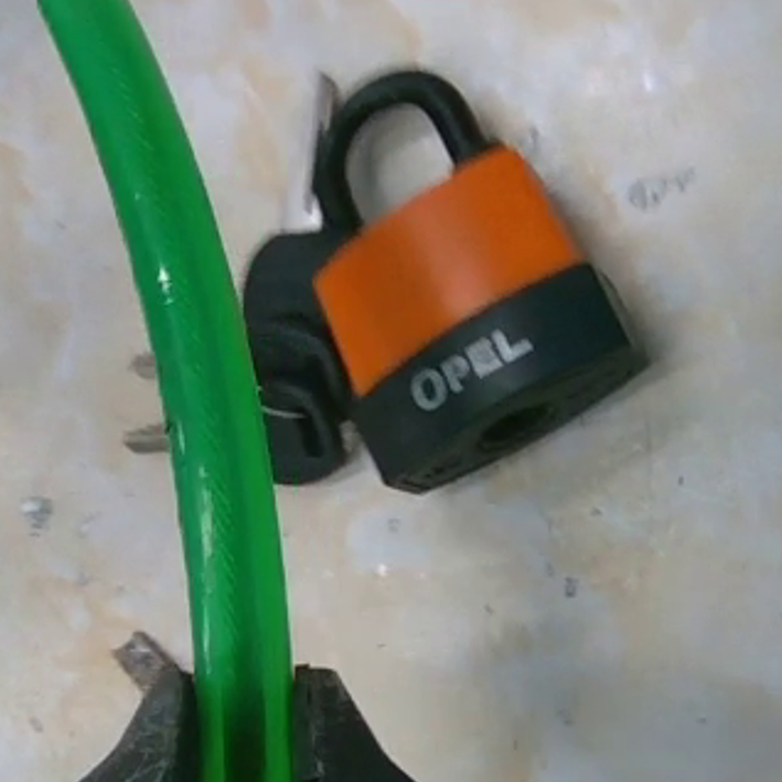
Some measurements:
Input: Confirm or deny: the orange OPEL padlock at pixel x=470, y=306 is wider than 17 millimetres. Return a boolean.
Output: true
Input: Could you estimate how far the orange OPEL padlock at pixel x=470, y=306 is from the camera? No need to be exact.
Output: around 167 millimetres
